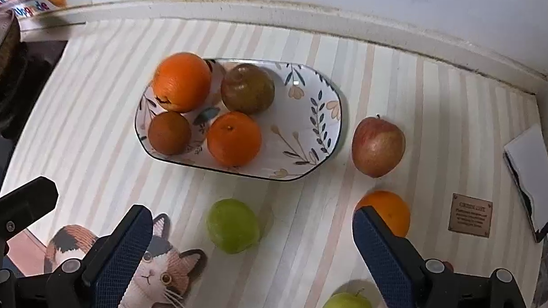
Would pushing the green fruit near (233,225) to the right, as seen from the camera, move it toward the red apple? Yes.
Suppose each object is pasted where the other one was. Is the green fruit near (233,225) now to the left or right of the red apple? Right.
